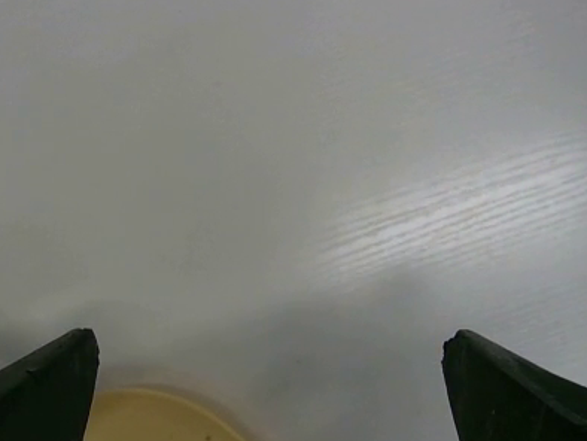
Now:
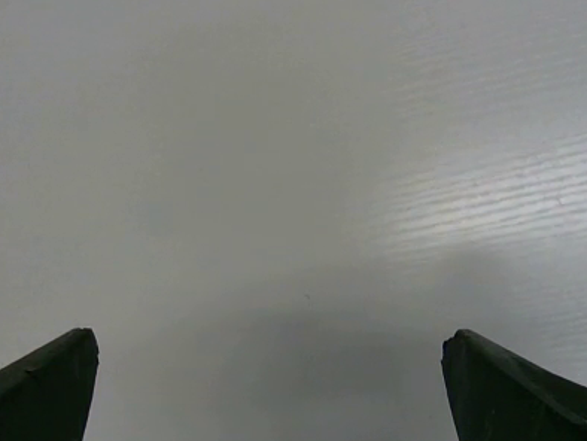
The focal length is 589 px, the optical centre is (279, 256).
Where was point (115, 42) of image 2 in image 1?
[95, 161]
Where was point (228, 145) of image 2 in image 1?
[210, 240]
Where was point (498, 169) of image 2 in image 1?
[438, 236]
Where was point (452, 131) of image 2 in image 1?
[397, 210]
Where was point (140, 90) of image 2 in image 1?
[124, 201]
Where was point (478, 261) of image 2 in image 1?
[435, 313]
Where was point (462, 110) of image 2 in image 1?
[403, 192]
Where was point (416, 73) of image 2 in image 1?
[361, 166]
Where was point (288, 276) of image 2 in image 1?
[278, 346]
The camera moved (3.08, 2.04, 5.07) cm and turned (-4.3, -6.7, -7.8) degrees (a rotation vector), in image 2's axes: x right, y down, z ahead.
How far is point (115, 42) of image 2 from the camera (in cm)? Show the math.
In image 1: (95, 161)
Lens distortion: small
Without the rotation = (95, 161) rotated by (4.3, 6.7, 7.8) degrees = (183, 99)
Shift in x = 183 - 115 = 68 px
Pixels from centre = 183 - 279 = -96 px
Depth = (focal length * move right - pixels from centre * move ahead) / shift = (589 * 3.08 - (-96) * 5.07) / 68 = (1814.12 - (-486.72)) / 68 = 2300.84 / 68 = 33.8 cm
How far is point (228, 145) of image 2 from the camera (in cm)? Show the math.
In image 1: (210, 240)
Lens distortion: small
Without the rotation = (210, 240) rotated by (4.3, 6.7, 7.8) degrees = (285, 191)
Shift in x = 285 - 228 = 57 px
Pixels from centre = 285 - 279 = 6 px
Depth = (focal length * move right - pixels from centre * move ahead) / shift = (589 * 3.08 - 6 * 5.07) / 57 = (1814.12 - 30.42) / 57 = 1783.7 / 57 = 31.3 cm
